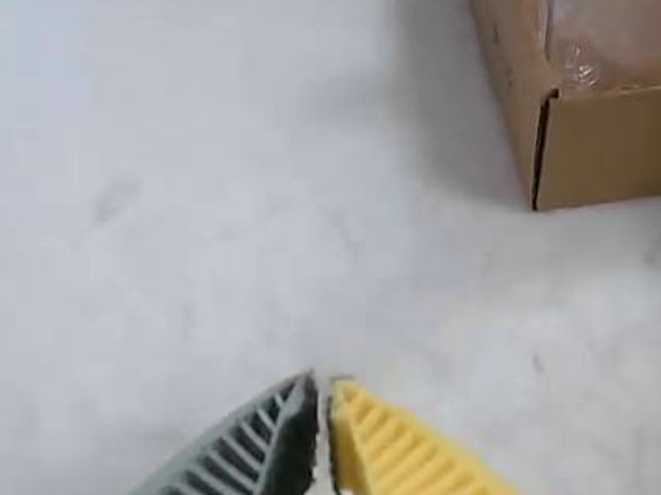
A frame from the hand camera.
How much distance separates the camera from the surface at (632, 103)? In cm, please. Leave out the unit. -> 22
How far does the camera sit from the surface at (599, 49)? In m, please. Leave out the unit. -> 0.28
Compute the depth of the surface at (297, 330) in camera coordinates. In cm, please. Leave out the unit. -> 25
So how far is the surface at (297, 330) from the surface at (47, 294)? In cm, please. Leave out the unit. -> 10
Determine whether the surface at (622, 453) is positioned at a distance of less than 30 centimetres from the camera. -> yes
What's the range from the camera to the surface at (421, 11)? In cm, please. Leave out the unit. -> 35
